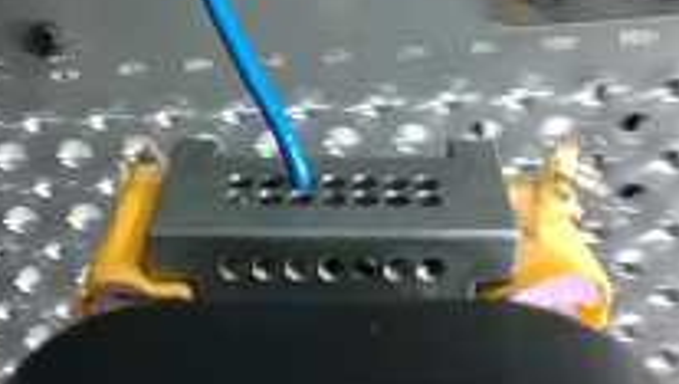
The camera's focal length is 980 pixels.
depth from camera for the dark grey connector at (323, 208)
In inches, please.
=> The depth is 4.8 inches.
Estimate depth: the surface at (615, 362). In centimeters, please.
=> About 8.5 centimeters.
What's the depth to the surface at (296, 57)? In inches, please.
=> About 10.7 inches from the camera.
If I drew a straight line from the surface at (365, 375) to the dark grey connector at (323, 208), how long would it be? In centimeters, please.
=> Roughly 4.3 centimeters in a straight line.
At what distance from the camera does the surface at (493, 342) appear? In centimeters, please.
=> The depth is 8.3 centimeters.
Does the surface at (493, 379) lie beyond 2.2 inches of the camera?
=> yes
